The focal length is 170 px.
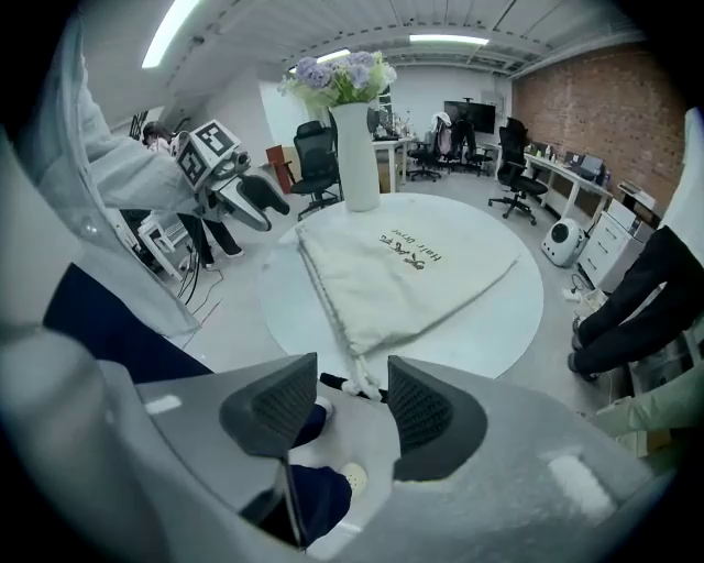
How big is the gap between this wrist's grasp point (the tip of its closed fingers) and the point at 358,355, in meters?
0.049

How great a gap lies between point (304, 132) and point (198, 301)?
2.097 meters

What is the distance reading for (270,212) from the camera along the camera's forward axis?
2471 mm

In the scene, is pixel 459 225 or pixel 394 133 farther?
pixel 394 133

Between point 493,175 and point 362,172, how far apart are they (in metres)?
4.520

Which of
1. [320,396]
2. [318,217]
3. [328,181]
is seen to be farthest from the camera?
[328,181]

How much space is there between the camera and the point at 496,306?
0.159 metres

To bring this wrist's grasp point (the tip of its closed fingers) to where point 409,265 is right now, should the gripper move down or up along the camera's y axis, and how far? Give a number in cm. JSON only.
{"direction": "up", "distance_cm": 6.6}

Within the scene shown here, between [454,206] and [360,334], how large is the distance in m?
0.391

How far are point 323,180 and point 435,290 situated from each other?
6.190ft

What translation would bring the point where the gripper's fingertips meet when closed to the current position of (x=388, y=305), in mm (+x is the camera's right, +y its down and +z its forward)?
(49, -19, 76)

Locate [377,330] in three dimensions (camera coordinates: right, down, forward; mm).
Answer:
(26, 55, 159)

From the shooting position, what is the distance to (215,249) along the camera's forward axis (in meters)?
1.918

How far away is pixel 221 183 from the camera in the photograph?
0.649 ft

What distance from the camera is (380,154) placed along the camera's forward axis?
262.7cm

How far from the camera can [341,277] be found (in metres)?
0.225

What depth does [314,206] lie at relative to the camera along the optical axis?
201.1 cm

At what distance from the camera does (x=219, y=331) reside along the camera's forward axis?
970mm

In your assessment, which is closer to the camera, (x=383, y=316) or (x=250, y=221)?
(x=383, y=316)

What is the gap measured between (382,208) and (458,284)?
0.891 feet

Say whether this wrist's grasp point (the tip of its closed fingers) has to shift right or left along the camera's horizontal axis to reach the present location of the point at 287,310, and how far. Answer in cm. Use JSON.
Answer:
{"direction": "left", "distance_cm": 7.7}

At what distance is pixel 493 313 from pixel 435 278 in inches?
3.25

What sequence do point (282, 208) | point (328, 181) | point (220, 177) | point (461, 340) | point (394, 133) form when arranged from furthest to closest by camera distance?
point (394, 133), point (328, 181), point (282, 208), point (220, 177), point (461, 340)

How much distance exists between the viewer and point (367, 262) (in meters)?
0.243

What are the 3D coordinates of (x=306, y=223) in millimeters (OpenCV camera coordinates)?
(-109, -125, 389)

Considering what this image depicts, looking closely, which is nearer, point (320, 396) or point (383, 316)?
point (383, 316)

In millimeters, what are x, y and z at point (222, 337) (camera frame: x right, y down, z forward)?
(-878, 426, 936)
